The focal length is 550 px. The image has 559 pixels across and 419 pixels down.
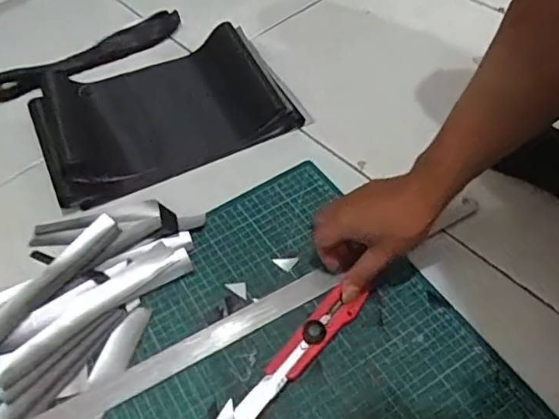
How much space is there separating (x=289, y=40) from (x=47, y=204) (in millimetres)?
432

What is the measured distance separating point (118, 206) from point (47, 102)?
232 millimetres

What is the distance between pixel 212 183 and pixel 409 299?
0.964ft

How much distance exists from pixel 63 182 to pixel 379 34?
20.14 inches

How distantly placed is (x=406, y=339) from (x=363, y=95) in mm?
382

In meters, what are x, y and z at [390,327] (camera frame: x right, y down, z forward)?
(0.107, 0.113, 0.532)

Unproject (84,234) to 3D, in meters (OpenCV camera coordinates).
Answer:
(-0.218, 0.028, 0.615)

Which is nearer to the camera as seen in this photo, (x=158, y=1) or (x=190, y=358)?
(x=190, y=358)

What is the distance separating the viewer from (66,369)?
525 mm

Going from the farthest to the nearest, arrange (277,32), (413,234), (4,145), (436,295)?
(277,32), (4,145), (436,295), (413,234)

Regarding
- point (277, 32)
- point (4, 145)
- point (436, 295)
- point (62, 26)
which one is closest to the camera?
point (436, 295)

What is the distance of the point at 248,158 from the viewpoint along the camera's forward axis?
0.70m

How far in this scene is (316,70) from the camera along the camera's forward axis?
2.654 ft

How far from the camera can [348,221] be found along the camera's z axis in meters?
0.50

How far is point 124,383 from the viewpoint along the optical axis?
1.672ft

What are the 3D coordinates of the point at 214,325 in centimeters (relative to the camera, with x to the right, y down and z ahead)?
(-6.3, 11.3, 54.0)

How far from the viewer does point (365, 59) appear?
2.667 feet

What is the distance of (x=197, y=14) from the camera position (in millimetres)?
1110

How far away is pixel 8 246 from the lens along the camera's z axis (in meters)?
0.63

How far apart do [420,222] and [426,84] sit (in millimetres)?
341

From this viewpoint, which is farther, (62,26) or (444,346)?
(62,26)

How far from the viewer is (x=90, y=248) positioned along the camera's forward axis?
2.011 feet

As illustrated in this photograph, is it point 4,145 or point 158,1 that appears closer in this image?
point 4,145
